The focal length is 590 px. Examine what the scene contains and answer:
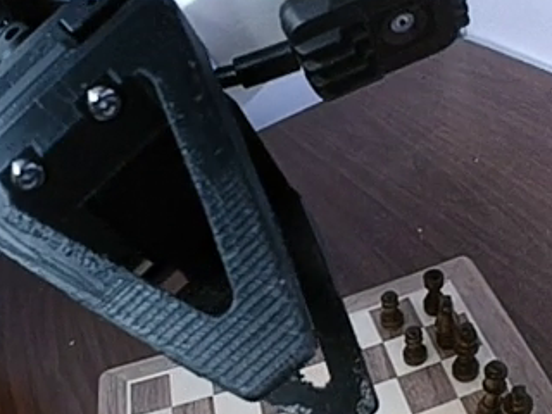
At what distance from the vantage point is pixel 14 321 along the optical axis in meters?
0.524

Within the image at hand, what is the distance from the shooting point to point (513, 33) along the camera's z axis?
0.712 metres

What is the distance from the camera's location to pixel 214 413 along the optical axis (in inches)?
14.35

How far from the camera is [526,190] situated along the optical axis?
495mm

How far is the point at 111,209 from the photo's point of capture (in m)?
0.124

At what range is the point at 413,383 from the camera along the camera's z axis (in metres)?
0.345

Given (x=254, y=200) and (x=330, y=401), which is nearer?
(x=254, y=200)

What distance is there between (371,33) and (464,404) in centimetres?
25.7

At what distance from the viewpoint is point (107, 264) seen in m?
0.102

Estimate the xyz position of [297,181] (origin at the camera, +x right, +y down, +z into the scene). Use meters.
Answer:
(0.022, -0.025, 0.594)

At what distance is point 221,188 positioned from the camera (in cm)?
10.3

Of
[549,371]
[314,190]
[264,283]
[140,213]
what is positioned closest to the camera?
[264,283]

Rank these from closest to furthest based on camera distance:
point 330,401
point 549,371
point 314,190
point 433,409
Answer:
point 330,401
point 433,409
point 549,371
point 314,190

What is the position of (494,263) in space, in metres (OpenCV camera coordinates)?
(0.172, 0.044, 0.440)

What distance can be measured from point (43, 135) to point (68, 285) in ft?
0.103

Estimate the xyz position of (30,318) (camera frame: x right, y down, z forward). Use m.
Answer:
(-0.235, 0.109, 0.524)

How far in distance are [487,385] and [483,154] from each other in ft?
1.010

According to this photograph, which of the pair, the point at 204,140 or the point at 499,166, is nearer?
the point at 204,140

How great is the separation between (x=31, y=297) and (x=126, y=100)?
1.640ft

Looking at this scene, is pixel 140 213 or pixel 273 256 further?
pixel 140 213

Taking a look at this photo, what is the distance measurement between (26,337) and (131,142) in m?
0.457

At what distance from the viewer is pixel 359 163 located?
0.594 meters

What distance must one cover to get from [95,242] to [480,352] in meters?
0.297
